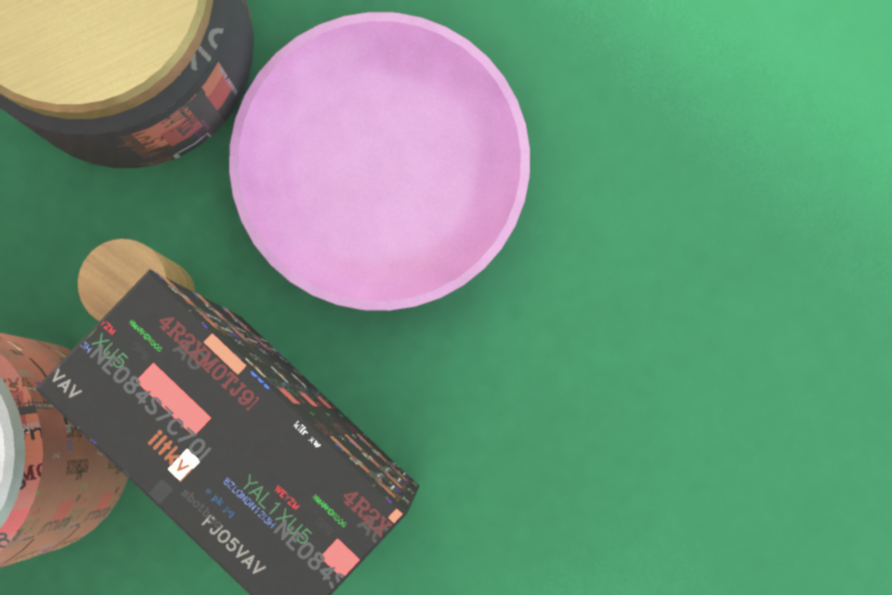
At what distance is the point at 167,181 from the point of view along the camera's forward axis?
58.7 cm

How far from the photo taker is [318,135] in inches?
22.98

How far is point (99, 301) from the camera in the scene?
0.521m

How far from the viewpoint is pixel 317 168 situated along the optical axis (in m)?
0.583

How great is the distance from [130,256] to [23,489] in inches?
4.00

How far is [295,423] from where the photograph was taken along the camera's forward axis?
1.312 feet

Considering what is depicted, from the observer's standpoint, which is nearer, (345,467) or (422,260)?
(345,467)

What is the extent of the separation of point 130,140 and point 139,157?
0.031 meters

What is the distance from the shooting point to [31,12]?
1.625 ft

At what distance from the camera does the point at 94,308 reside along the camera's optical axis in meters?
0.521

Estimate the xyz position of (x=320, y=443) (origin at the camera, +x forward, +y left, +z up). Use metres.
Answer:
(0.400, 0.029, -0.034)

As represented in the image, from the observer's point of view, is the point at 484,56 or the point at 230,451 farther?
the point at 484,56

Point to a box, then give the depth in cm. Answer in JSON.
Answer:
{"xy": [229, 441], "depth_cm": 40.0}

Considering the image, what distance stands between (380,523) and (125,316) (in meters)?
0.077

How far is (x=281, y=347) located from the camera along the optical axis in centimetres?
58.2

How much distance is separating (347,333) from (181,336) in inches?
7.23

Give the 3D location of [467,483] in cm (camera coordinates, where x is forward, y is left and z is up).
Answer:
(57.9, -0.7, -6.3)

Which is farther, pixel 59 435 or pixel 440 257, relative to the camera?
pixel 440 257
